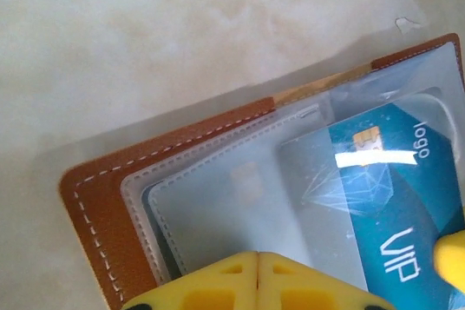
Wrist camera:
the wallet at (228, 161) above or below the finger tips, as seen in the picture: Above.
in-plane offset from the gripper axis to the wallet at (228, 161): 1 centimeter to the left and 3 centimeters up.
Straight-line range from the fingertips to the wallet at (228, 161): 3 centimeters.
